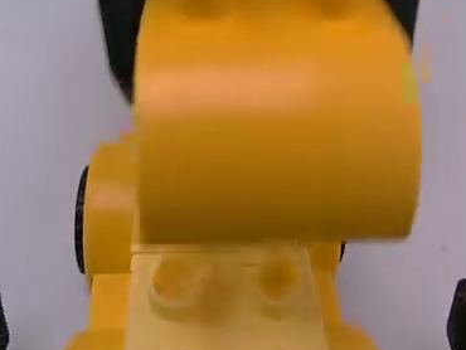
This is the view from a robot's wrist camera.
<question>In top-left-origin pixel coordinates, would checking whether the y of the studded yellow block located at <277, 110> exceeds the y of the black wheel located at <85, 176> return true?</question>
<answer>No.</answer>
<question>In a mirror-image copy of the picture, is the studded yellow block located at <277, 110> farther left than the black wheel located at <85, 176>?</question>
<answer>Yes.</answer>
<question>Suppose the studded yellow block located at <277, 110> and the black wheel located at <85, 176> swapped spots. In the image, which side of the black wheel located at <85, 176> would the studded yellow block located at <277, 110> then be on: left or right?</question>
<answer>Left.</answer>
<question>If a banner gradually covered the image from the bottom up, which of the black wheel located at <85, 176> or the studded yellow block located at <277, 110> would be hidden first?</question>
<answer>The black wheel.</answer>
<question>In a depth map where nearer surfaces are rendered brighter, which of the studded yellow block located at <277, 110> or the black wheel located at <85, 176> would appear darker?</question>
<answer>The black wheel.</answer>
